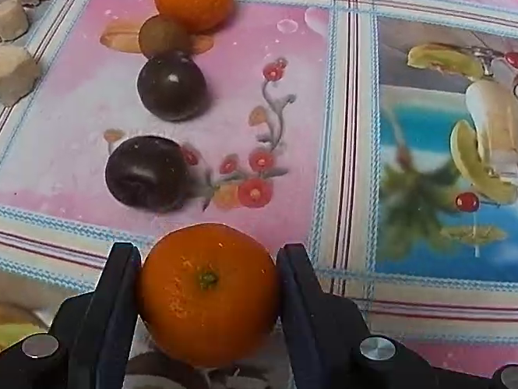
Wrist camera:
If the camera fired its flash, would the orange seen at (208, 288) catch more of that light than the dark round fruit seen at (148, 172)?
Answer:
Yes
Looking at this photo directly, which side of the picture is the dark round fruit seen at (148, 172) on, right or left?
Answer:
Left
